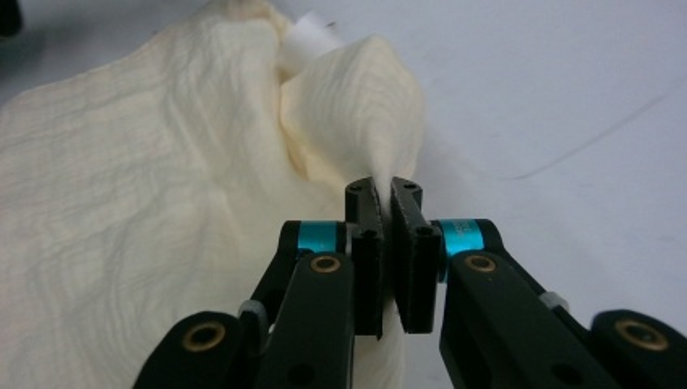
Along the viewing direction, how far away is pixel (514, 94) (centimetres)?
Maybe 20.1 cm.
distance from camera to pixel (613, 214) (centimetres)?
The camera is 16.2 cm from pixel (613, 214).
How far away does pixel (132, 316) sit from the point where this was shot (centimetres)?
16.8 cm.
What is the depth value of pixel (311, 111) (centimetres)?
That's 17.1 cm.
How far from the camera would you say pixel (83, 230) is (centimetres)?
Somewhere near 19.5 cm.
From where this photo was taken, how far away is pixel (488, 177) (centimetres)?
Looks like 17.9 cm.
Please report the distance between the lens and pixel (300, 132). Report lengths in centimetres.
That's 17.7 cm.
